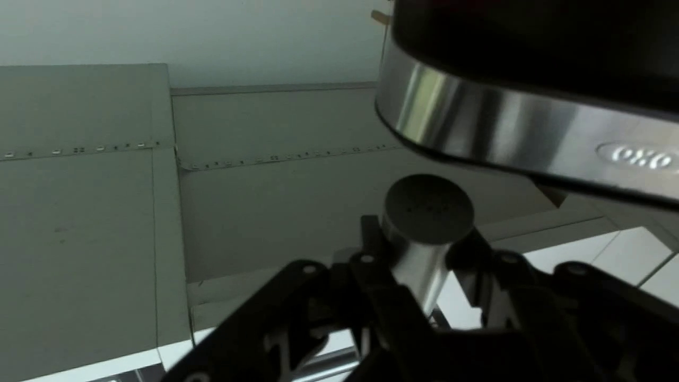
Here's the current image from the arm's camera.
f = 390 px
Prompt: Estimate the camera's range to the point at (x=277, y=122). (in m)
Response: 0.474 m

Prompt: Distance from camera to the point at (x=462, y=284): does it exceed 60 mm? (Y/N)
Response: Y

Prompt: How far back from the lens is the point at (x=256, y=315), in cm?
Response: 9.6 cm

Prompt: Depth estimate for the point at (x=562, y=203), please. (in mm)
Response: 389 mm

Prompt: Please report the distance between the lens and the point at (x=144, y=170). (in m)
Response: 0.335 m

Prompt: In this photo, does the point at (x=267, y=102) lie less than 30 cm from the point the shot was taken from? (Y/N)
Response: N

